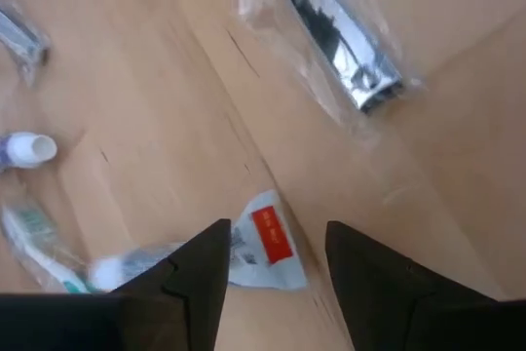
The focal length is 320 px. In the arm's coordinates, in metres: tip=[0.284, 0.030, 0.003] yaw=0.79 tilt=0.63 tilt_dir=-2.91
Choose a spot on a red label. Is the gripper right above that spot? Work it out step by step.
Red label: pixel (270, 243)
Spot straight below the gripper: (301, 224)
Gap right in the image ≈ -0.011 m
Gap up in the image ≈ -0.008 m
Image right, in the arm's axes = (cos(yaw), sin(yaw)) = (cos(0.79), sin(0.79)) = (0.704, 0.710)
Image up, in the arm's axes = (-sin(yaw), cos(yaw)) = (-0.710, 0.704)
Move = gap right · image right + gap up · image up = -0.011 · (0.704, 0.710) + (-0.008) · (-0.710, 0.704) = (-0.002, -0.013) m
New position = tip + move = (0.284, 0.030) + (-0.002, -0.013) = (0.282, 0.017) m
Length of the move = √((-0.002)² + (-0.013)²) = 0.013 m
Lined up (within 0.02 m)? 0.013 < 0.02, so yes
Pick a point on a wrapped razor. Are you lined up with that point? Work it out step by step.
Wrapped razor: pixel (345, 54)
Spot straight below the gripper: (301, 224)
Gap right in the image ≈ 0.020 m
Gap up in the image ≈ 0.056 m
Image right, in the arm's axes = (cos(yaw), sin(yaw)) = (cos(0.79), sin(0.79)) = (0.704, 0.710)
Image up, in the arm's axes = (-sin(yaw), cos(yaw)) = (-0.710, 0.704)
Move = gap right · image right + gap up · image up = 0.020 · (0.704, 0.710) + 0.056 · (-0.710, 0.704) = (-0.026, 0.054) m
New position = tip + move = (0.284, 0.030) + (-0.026, 0.054) = (0.258, 0.084) m
Length of the move = √((-0.026)² + 0.054²) = 0.060 m
Lined up (within 0.02 m)? 0.060 ≥ 0.02, so no
